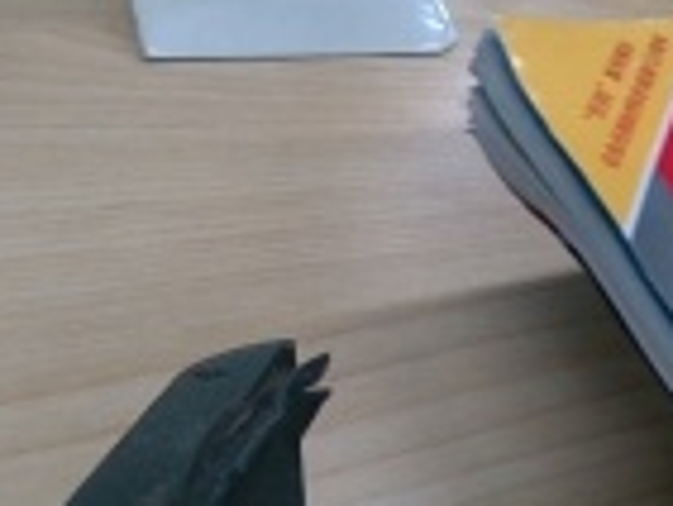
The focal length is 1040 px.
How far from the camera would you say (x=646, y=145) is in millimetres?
176

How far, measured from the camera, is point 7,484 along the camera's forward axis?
0.187 m

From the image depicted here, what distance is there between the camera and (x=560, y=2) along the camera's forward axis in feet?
1.029

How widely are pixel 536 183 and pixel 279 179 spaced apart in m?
0.082

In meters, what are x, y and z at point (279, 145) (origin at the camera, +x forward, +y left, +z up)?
(0.254, 0.012, 0.025)

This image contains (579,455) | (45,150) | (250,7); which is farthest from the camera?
(250,7)

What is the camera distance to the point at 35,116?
0.250 metres

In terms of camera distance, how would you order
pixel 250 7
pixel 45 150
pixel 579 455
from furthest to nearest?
pixel 250 7 > pixel 45 150 > pixel 579 455

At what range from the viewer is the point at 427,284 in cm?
23.1

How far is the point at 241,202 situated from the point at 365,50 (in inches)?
2.59

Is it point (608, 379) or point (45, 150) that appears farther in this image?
point (45, 150)

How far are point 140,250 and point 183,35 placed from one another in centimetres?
7.1

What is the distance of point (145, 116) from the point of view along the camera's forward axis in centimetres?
25.5

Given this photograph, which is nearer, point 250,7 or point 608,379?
point 608,379

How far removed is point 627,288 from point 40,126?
145mm

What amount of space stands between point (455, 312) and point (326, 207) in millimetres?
40

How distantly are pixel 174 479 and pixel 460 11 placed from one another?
0.247 metres

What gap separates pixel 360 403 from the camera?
20.8 cm

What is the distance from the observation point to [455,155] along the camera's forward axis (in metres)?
0.261

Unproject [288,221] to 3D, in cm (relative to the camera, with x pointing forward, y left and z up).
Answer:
(23.8, 1.0, 0.7)

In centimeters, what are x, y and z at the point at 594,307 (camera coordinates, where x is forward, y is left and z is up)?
(23.3, -5.9, -1.2)

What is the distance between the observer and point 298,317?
0.221 m
